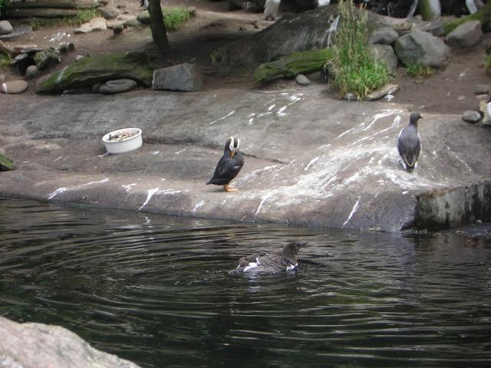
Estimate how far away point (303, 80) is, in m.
11.015
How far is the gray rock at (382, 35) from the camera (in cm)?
1320.0
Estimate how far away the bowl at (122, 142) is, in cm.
990.0
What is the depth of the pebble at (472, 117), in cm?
1040.0
